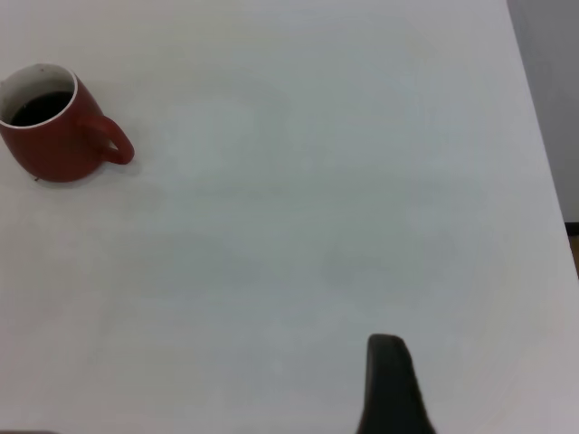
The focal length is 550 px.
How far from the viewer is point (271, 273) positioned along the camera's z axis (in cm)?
50.4

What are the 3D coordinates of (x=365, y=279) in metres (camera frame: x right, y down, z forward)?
(0.074, 0.053, 0.502)

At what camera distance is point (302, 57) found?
631 millimetres

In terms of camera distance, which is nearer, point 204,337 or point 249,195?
point 204,337

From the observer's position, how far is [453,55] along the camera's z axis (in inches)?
24.98

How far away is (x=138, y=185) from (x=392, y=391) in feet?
1.579

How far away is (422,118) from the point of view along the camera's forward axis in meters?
0.591

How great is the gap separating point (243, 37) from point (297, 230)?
260mm

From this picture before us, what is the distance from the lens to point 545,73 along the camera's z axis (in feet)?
2.840

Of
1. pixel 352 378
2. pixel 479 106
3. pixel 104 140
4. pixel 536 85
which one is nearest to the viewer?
pixel 352 378

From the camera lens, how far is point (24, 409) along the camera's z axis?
0.445 metres

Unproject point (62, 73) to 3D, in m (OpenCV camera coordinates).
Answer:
(-0.210, -0.141, 0.527)

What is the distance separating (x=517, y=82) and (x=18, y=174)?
1.764 feet

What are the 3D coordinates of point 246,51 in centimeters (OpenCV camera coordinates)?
(-4.4, -19.6, 63.4)

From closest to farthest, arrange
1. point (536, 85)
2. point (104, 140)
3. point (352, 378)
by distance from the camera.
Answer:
point (352, 378) < point (104, 140) < point (536, 85)

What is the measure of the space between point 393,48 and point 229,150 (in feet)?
0.768

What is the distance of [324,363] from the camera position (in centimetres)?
46.6

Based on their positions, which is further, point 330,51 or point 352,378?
point 330,51

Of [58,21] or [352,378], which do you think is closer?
[352,378]

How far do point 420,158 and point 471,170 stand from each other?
0.172 ft

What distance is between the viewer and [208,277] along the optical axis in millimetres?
502

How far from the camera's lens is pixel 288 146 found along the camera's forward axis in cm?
57.2

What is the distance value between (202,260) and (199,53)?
0.260 m
